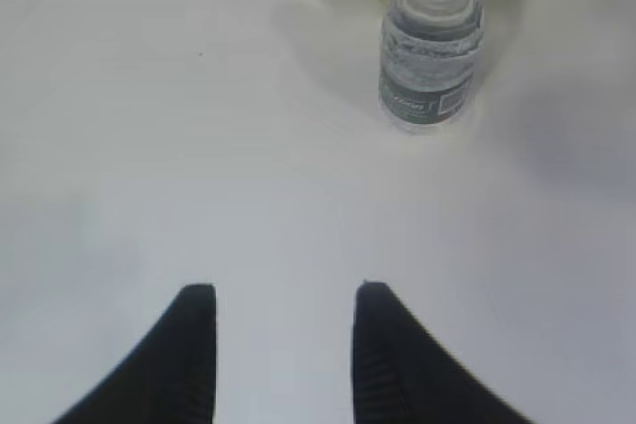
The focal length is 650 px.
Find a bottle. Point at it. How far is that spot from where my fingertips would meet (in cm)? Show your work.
Where the fingertips would meet: pixel (282, 332), depth ≈ 12.0 cm
Bottle: pixel (432, 23), depth ≈ 34.3 cm
Ahead = object depth - fingertip depth = 34.3 - 12.0 = 22.3 cm
Right of the fingertips ≈ 8.2 cm
Down from the fingertips ≈ -10.3 cm
Total distance = √(ahead² + right² + down²) = √(22.3² + 8.2² + (-10.3)²) = 25.9 cm
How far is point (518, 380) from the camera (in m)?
0.408
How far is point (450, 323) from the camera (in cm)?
42.5
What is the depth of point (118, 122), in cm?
51.3
